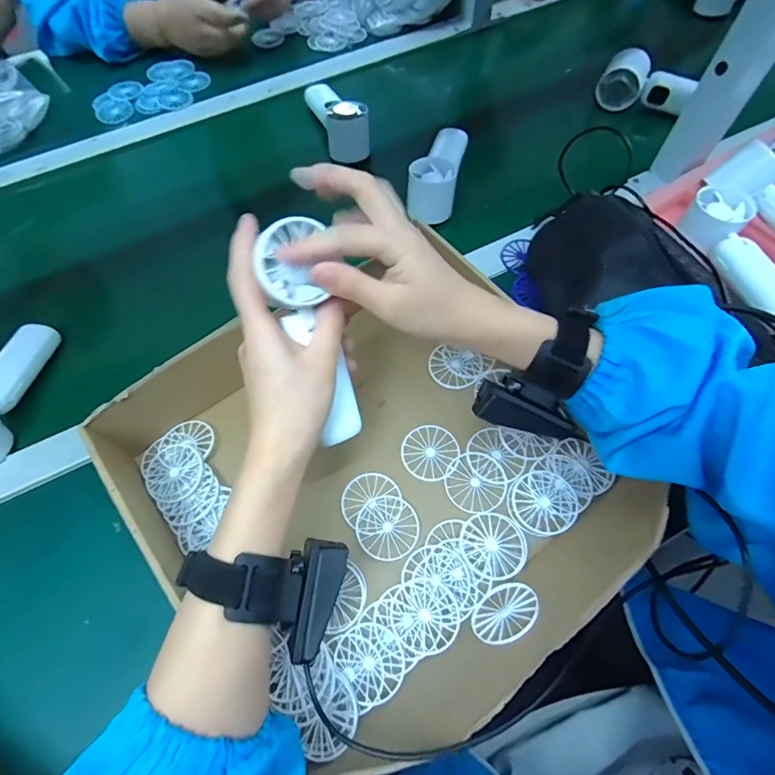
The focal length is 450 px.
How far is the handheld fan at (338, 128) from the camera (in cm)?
60.7
